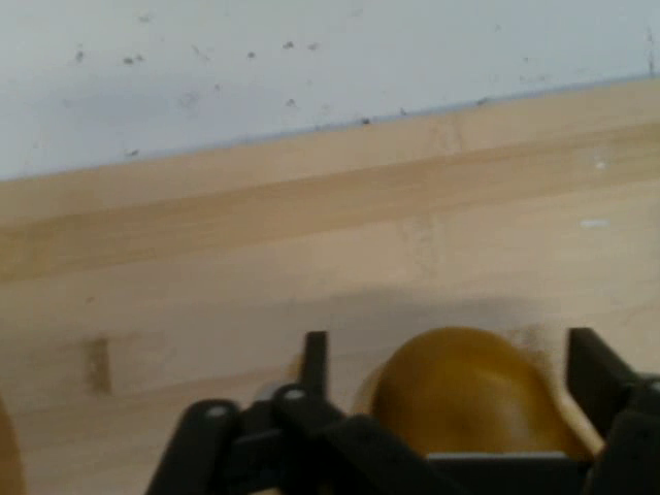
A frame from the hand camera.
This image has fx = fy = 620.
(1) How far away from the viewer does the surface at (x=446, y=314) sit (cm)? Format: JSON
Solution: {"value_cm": 22.1}
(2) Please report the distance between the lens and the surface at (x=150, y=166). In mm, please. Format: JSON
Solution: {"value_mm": 246}
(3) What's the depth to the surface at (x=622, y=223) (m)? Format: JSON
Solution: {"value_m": 0.231}
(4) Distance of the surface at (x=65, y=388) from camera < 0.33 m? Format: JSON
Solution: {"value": true}
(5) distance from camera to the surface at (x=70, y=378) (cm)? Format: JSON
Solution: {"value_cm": 21.6}
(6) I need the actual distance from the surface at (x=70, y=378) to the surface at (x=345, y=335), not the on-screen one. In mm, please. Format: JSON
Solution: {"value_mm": 96}
